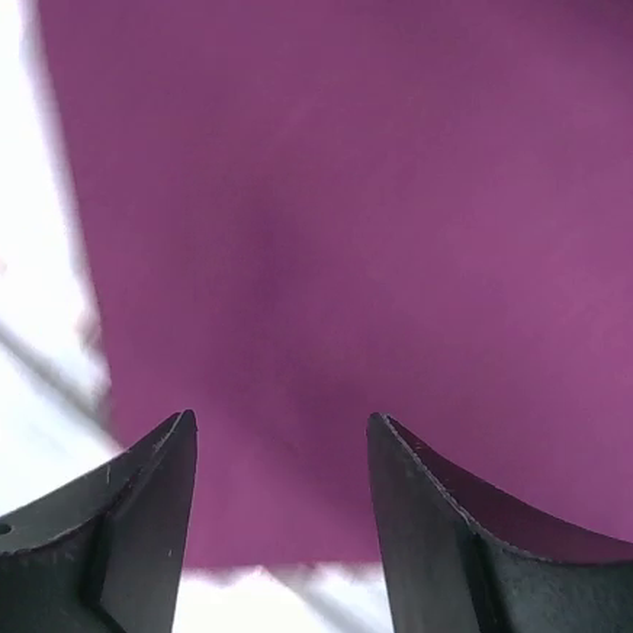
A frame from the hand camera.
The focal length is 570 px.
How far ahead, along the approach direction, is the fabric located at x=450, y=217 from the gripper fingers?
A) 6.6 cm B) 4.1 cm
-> A
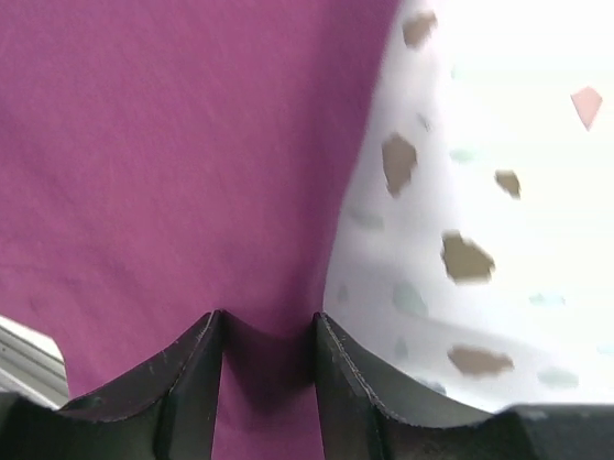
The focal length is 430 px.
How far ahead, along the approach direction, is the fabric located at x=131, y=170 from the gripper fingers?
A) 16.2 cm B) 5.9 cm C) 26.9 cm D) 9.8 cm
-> B
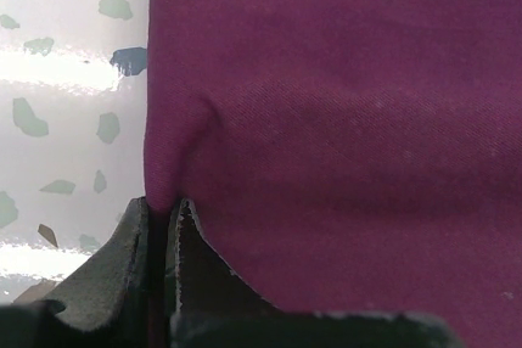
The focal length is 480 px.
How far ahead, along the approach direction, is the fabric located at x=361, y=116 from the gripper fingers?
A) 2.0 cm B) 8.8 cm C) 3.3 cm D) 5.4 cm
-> C
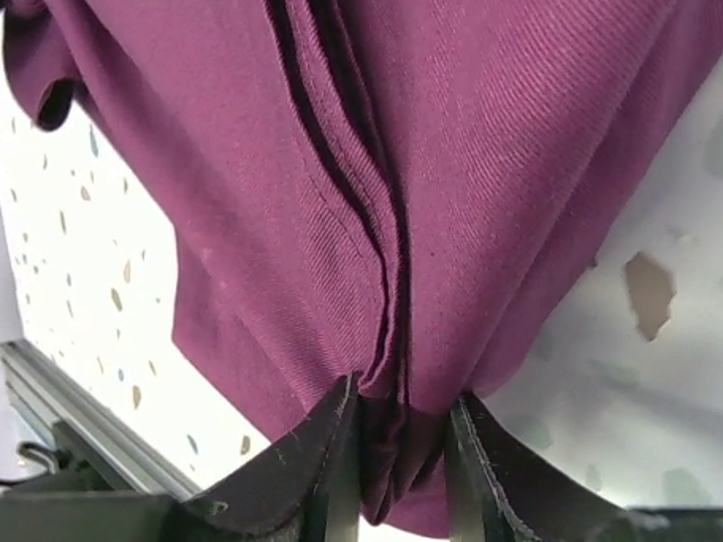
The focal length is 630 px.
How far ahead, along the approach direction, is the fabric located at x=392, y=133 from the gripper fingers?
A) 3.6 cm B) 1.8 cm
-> A
